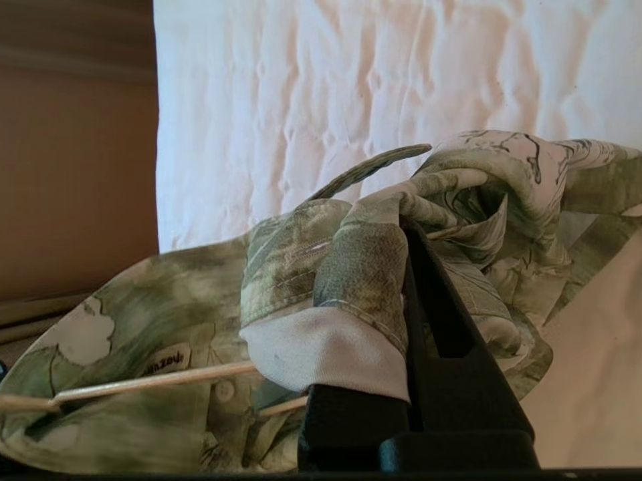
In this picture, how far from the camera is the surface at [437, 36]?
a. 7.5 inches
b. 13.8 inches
b
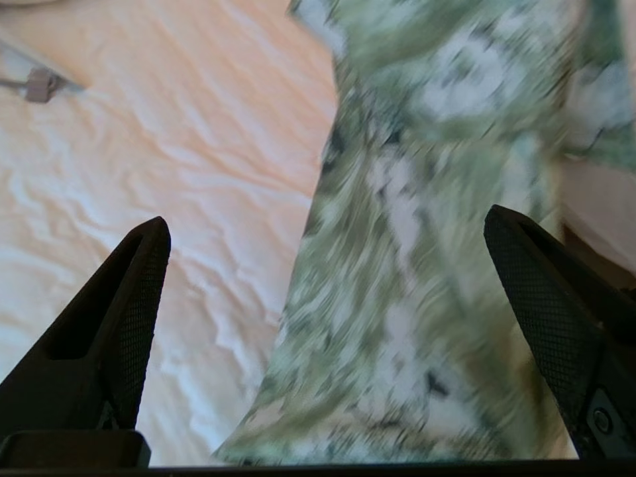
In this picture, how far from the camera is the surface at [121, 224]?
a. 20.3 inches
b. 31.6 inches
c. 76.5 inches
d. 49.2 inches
a
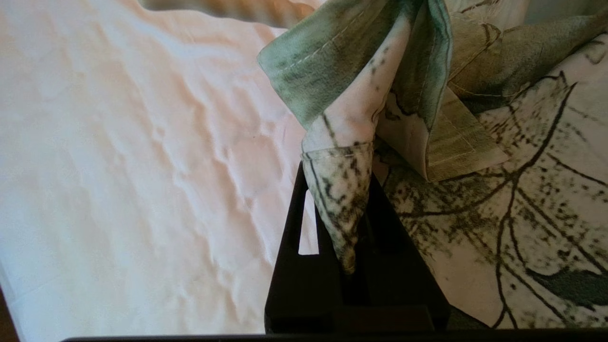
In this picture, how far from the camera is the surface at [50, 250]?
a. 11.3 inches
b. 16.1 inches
b
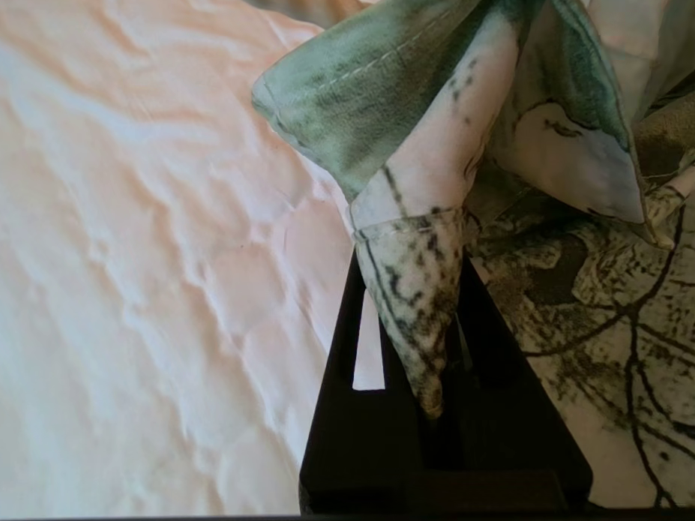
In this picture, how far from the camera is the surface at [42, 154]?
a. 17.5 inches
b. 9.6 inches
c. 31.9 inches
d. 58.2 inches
a
